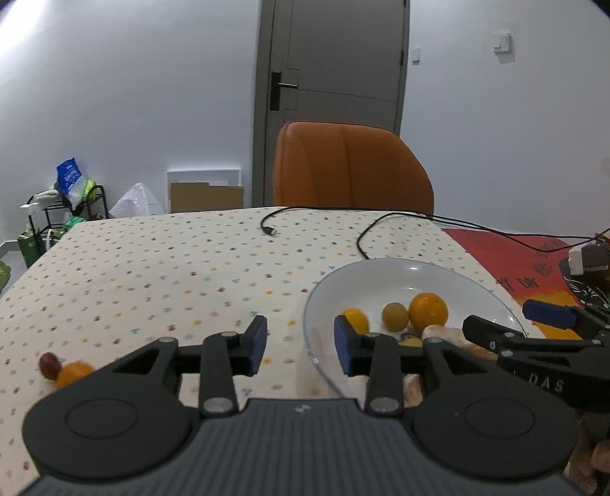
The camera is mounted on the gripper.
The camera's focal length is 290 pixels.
The camera is separated from the point at (289, 110) by 1.4 m.
The point at (158, 42) appears at a camera distance of 1.1 m.
Checking the point at (145, 322) against the point at (104, 196), the one with less depth is the point at (145, 322).
The distance between the lens and the point at (196, 150) is 1.5 m.
The distance separating the point at (145, 322) and the point at (426, 129) is roughly 1.5 m.
Measured point to point, the point at (196, 150) and the point at (104, 196) are 0.7 m apart.
The distance from the camera to the point at (426, 129) is 1.3 m.
